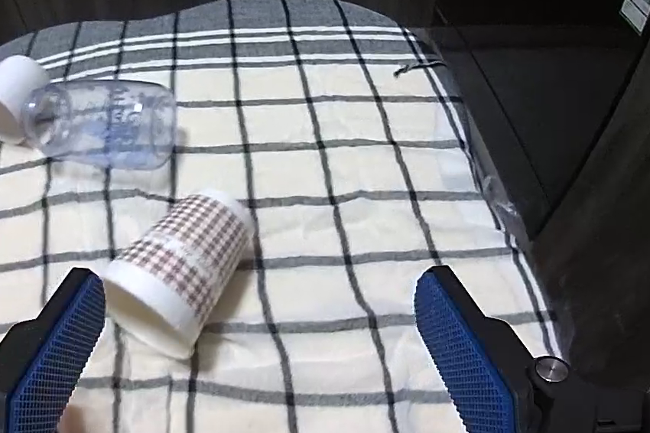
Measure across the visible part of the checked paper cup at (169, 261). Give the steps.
Actual span ≈ 5.9 cm
Endpoints: (134, 241), (223, 292)
Span in pixels = sqrt((223 - 134)^2 + (292 - 241)^2) = 103 px
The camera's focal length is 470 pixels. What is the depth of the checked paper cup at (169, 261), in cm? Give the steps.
Distance = focal length * actual span / span in pixels = 470 * 5.9 / 103 = 26.9 cm
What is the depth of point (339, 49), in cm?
45.8
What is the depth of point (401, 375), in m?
0.249
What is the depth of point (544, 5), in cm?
57.2
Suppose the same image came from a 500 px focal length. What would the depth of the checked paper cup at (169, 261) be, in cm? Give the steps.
Distance = focal length * actual span / span in pixels = 500 * 5.9 / 103 = 28.6 cm
